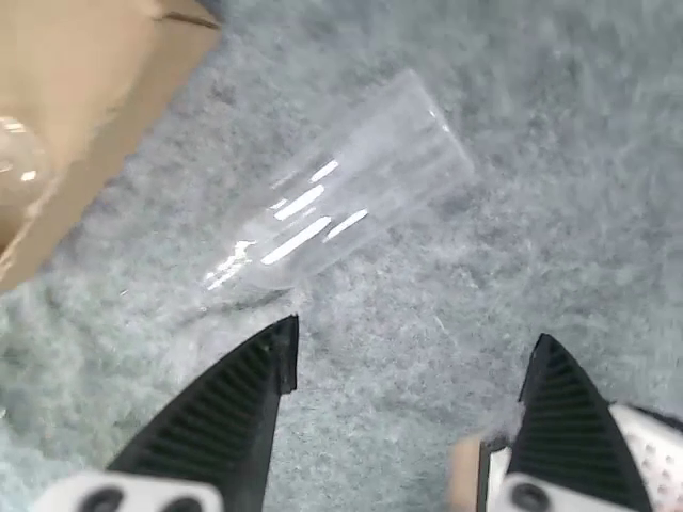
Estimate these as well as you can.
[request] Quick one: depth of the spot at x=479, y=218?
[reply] Close to 203 mm.
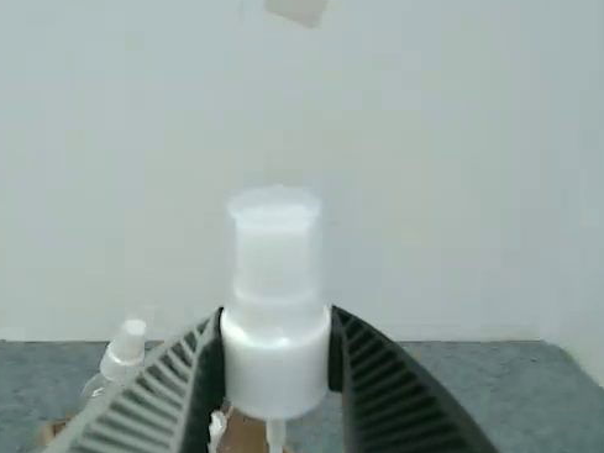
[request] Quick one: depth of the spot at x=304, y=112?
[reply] Close to 557 mm.
